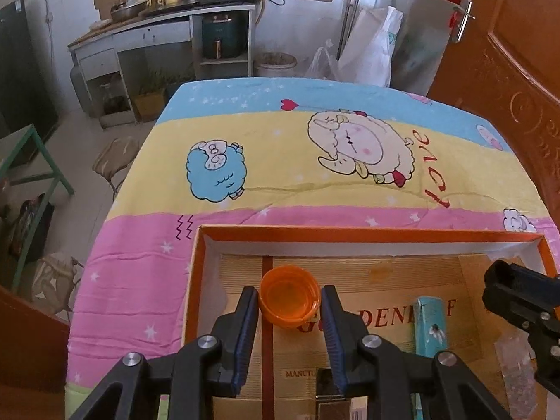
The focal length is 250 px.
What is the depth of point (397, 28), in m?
0.891
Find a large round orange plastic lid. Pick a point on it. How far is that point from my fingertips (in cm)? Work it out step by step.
Where the fingertips would meet: at (289, 293), depth ~ 13.1 cm
Large round orange plastic lid: at (289, 296), depth ~ 12.2 cm
Forward = object depth - fingertip depth = 12.2 - 13.1 = -0.9 cm
Right of the fingertips ~ 0.0 cm
Down from the fingertips ~ -0.1 cm
Straight-line distance = sqrt(forward**2 + right**2 + down**2) = sqrt((-0.9)**2 + 0.0**2 + (-0.1)**2) = 0.9 cm
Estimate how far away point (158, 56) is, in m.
1.226
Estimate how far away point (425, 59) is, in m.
1.006
